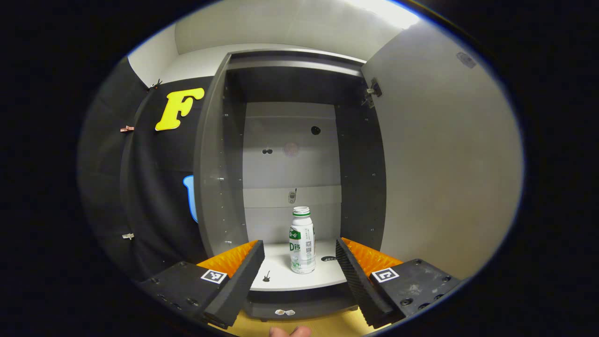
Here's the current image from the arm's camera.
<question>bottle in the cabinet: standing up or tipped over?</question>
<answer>It's standing upright.</answer>
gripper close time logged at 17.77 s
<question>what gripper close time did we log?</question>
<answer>The logged gripper close time is 17.77 s.</answer>
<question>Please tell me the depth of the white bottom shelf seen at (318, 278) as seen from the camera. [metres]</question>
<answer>0.261 m</answer>
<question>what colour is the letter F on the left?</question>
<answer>The letter F is yellow.</answer>
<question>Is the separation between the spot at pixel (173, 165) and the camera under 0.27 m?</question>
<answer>nope</answer>
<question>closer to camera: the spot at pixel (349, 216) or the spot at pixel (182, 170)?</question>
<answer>the spot at pixel (349, 216)</answer>
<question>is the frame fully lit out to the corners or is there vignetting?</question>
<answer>The corners are black, with the fisheye view showing only as a rounded area in the middle.</answer>
